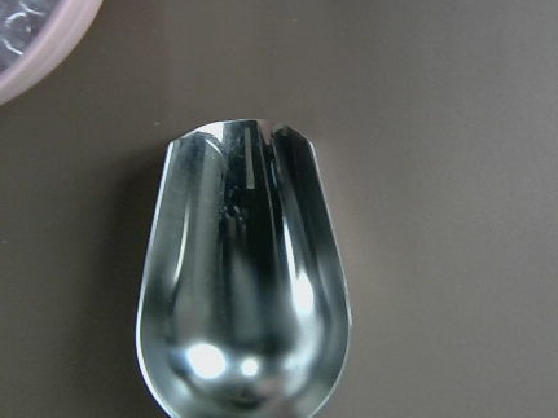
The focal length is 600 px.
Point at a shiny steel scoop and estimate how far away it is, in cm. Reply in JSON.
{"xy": [245, 315], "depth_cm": 29.1}
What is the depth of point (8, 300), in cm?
31.0
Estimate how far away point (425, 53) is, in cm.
31.4
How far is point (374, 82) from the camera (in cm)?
31.4
